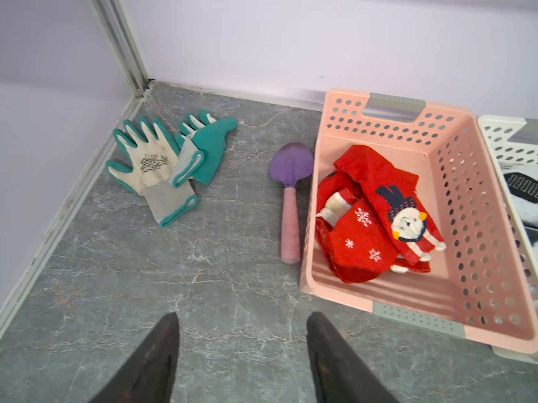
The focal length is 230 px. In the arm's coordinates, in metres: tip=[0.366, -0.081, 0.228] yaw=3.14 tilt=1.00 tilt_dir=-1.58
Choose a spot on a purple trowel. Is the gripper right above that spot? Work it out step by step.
Purple trowel: at (293, 161)
Spot straight below the gripper: (238, 336)
Gap right in the image ≈ 0.090 m
Gap up in the image ≈ 0.229 m
Image right, in the arm's axes = (cos(yaw), sin(yaw)) = (cos(3.14), sin(3.14)) = (-1.000, 0.002)
Image up, in the arm's axes = (-sin(yaw), cos(yaw)) = (-0.002, -1.000)
Move = gap right × image right + gap up × image up = 0.090 × (-1.000, 0.002) + 0.229 × (-0.002, -1.000) = (-0.090, -0.229) m
Goal = tip + move = (0.366, -0.081) + (-0.090, -0.229) = (0.276, -0.310) m
Distance to move = √((-0.090)² + (-0.229)²) = 0.246 m
Lined up (within 0.02 m)? 0.246 ≥ 0.02, so no
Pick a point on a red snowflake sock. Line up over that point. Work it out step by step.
Red snowflake sock: at (407, 221)
Spot straight below the gripper: (238, 336)
Gap right in the image ≈ 0.234 m
Gap up in the image ≈ 0.126 m
Image right, in the arm's axes = (cos(yaw), sin(yaw)) = (cos(3.14), sin(3.14)) = (-1.000, 0.002)
Image up, in the arm's axes = (-sin(yaw), cos(yaw)) = (-0.002, -1.000)
Move = gap right × image right + gap up × image up = 0.234 × (-1.000, 0.002) + 0.126 × (-0.002, -1.000) = (-0.234, -0.126) m
Goal = tip + move = (0.366, -0.081) + (-0.234, -0.126) = (0.132, -0.207) m
Distance to move = √((-0.234)² + (-0.126)²) = 0.266 m
Lined up already (within 0.02 m)? 0.266 ≥ 0.02, so no
